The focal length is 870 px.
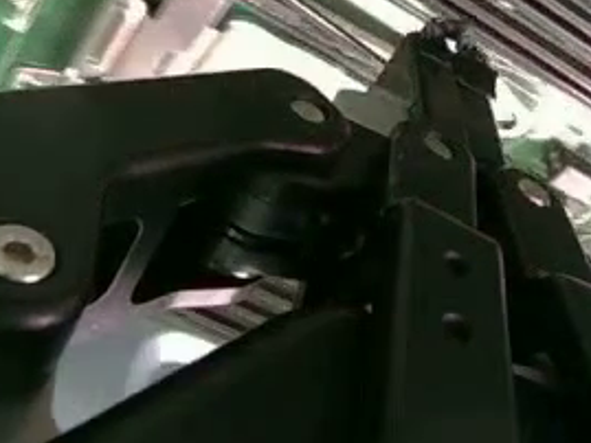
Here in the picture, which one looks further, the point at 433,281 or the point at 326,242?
the point at 326,242

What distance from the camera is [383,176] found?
11.5cm

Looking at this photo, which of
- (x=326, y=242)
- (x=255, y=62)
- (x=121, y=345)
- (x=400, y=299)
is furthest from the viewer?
(x=121, y=345)

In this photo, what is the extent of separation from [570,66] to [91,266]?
0.436 feet

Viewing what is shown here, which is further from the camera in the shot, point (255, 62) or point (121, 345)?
point (121, 345)

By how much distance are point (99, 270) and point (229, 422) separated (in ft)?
0.099

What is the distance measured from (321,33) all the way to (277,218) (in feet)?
0.270

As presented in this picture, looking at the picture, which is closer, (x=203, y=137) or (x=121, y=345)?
(x=203, y=137)

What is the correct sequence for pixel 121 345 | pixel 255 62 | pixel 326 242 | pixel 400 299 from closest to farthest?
pixel 400 299
pixel 326 242
pixel 255 62
pixel 121 345

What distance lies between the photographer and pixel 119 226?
9.4 cm

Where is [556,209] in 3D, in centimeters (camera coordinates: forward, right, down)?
(12.2, 3.7, -0.2)

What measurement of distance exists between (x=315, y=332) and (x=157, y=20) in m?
0.111

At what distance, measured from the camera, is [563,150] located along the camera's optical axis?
0.201 m

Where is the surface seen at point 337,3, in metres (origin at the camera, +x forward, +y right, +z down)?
(0.176, 0.009, -0.045)

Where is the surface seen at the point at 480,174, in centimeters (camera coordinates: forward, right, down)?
(12.4, 2.7, -0.7)

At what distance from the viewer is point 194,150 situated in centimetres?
9.6

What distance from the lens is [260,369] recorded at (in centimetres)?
8.0

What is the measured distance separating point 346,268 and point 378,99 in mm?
39

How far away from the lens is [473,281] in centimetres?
9.1

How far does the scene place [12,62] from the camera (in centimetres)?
20.0

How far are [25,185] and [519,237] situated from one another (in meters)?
0.061

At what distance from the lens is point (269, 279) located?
115mm

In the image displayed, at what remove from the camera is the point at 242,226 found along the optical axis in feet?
0.358
